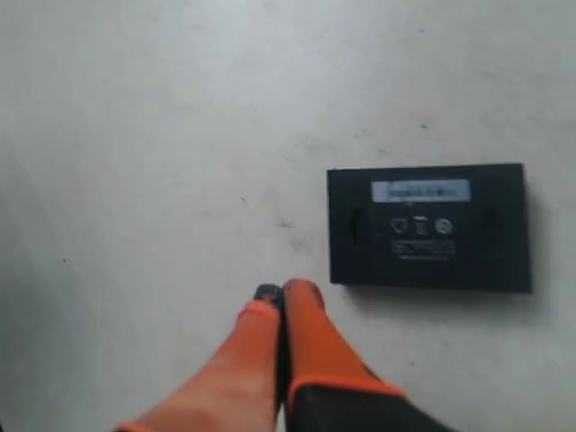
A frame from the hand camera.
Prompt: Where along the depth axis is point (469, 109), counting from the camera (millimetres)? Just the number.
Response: 211

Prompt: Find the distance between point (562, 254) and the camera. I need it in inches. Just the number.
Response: 7.7

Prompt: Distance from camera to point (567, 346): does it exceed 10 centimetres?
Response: yep

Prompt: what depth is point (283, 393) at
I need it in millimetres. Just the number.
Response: 105

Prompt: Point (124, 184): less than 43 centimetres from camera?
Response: yep

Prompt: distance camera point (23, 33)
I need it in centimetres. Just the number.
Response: 29.0

